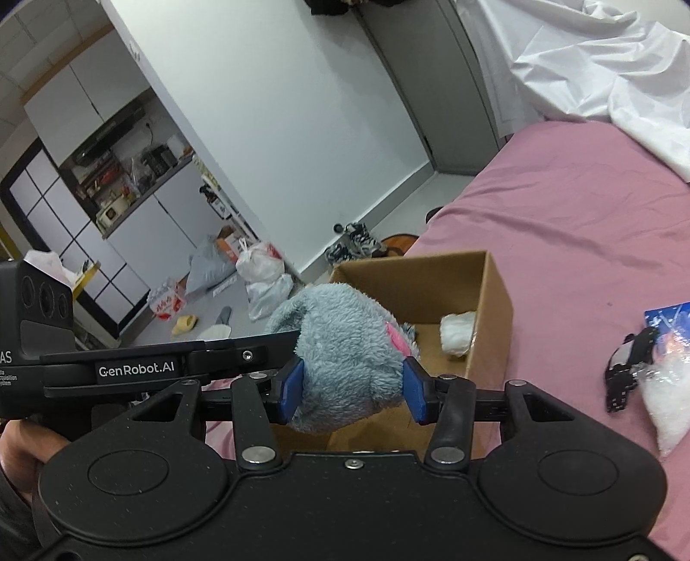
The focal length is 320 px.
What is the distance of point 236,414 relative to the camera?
7.1 centimetres

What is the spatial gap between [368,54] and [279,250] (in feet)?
3.422

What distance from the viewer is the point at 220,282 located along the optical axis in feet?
6.485

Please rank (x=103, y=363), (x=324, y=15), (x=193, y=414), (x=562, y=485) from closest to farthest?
(x=562, y=485)
(x=193, y=414)
(x=103, y=363)
(x=324, y=15)

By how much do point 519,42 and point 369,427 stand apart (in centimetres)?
77.8

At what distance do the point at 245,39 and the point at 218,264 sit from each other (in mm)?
1365

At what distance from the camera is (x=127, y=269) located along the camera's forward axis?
2.181 meters

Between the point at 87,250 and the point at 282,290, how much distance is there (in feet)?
7.027

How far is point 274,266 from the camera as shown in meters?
1.375

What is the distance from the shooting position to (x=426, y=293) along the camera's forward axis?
0.301m

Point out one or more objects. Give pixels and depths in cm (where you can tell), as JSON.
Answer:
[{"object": "toy", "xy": [345, 345], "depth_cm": 13.4}, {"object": "box", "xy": [495, 302], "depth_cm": 22.6}, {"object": "clear bag", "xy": [666, 396]}, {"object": "white soft wad", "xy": [456, 332], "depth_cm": 27.3}]

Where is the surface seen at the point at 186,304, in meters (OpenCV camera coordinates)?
(-1.172, 0.138, 2.047)

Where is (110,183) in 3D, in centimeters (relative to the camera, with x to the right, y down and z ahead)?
(-204.3, -84.6, 204.2)

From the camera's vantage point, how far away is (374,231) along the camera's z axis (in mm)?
1516

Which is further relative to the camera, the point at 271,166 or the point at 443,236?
the point at 271,166

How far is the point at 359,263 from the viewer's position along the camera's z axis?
31.6 cm

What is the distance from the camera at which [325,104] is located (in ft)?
4.117

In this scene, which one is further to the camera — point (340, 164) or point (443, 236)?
point (340, 164)
